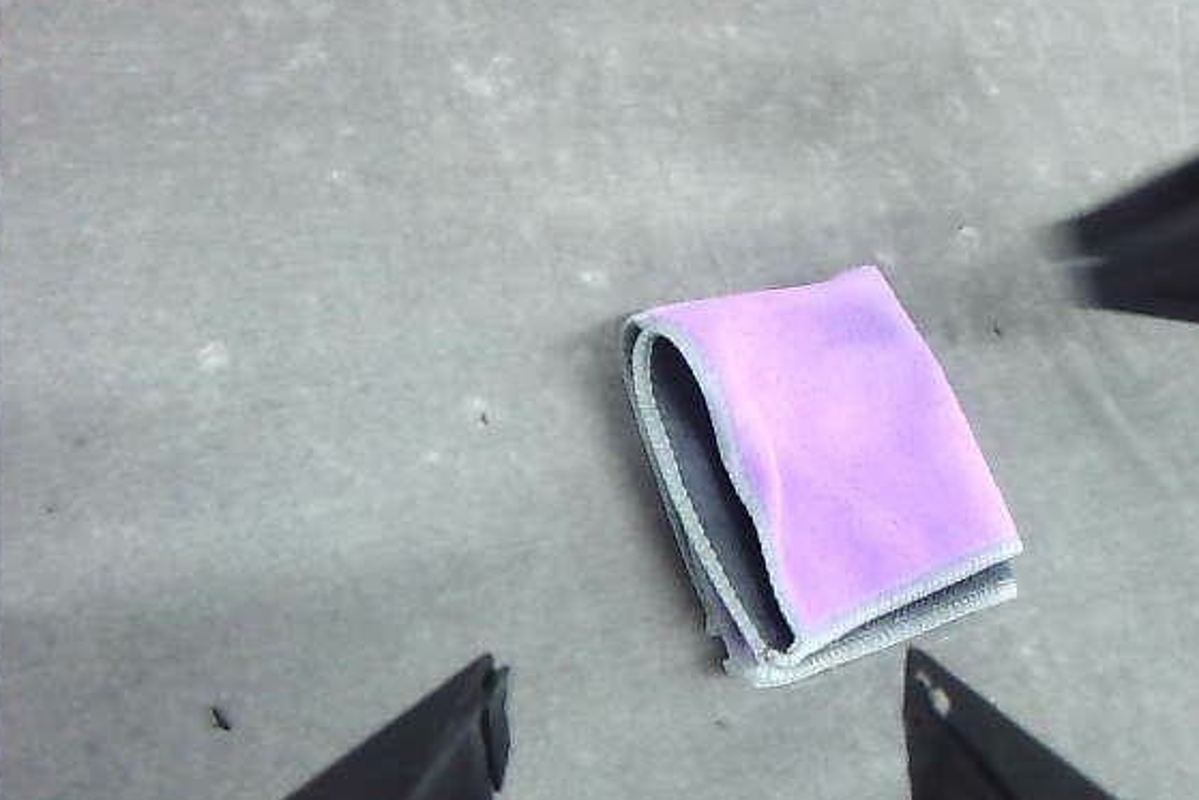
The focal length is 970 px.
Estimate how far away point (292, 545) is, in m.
0.282
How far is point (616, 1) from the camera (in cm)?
41.3
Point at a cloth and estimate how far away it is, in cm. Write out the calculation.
Pixel: (835, 464)
Endpoints: (761, 293), (885, 647)
Apparent span = √((885 - 761)² + (647 - 293)²) = 375 px
Actual span ≈ 13.2 cm
Distance from the camera = focal length × actual span / apparent span = 970 × 13.2 / 375 = 34.1 cm
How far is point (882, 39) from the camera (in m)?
0.462
